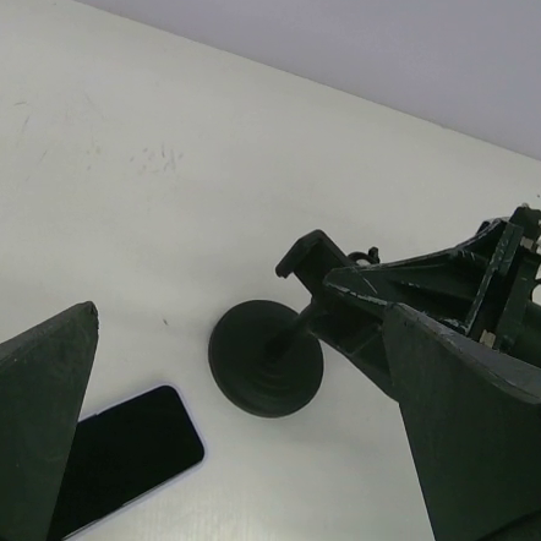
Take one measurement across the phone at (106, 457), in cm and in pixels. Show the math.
Real size ≈ 7.0 cm
Edge pixels: (85, 418), (130, 501)
Size in the image = √((130 - 85)² + (501 - 418)²) = 94 px
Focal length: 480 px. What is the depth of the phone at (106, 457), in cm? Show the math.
Depth = focal length × real size / size in the image = 480 × 7.0 / 94 = 35.7 cm
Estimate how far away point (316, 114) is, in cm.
66.3
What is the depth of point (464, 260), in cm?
27.6
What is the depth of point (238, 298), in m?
0.473
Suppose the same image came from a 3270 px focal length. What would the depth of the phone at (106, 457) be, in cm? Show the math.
Depth = focal length × real size / size in the image = 3270 × 7.0 / 94 = 243.5 cm
